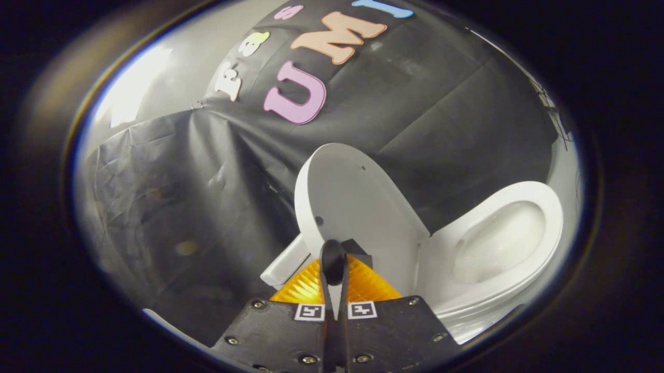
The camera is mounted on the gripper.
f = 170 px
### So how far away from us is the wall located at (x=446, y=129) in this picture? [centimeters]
approximately 47.1 centimeters

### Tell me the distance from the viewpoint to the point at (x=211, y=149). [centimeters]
approximately 71.9 centimeters

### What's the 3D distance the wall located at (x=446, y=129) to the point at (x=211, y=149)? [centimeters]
approximately 109.7 centimeters

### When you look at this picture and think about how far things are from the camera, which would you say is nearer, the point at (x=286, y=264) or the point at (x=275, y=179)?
the point at (x=286, y=264)

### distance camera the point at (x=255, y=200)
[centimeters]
approximately 68.9 centimeters

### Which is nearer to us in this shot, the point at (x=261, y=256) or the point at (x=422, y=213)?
the point at (x=261, y=256)

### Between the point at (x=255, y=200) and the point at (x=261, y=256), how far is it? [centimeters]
approximately 27.7 centimeters

